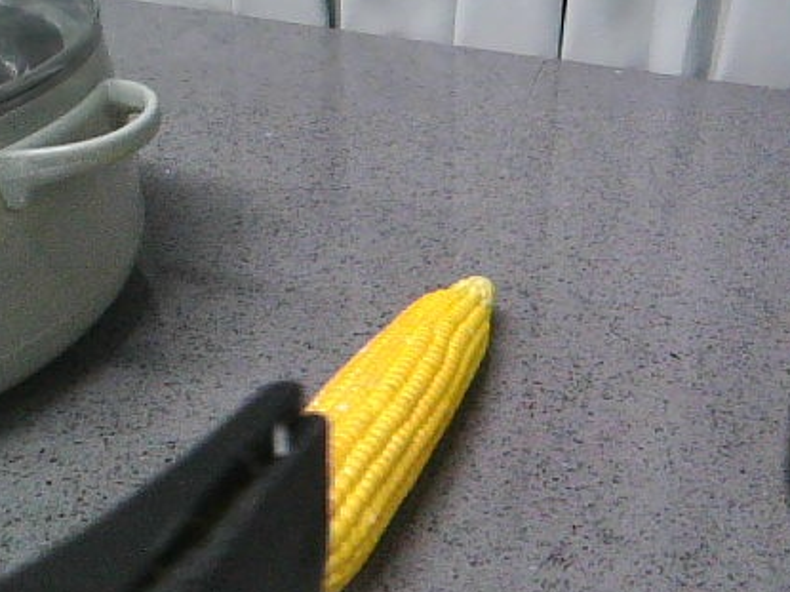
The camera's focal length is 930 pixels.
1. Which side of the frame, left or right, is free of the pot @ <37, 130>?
right
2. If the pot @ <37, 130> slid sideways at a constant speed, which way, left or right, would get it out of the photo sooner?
left
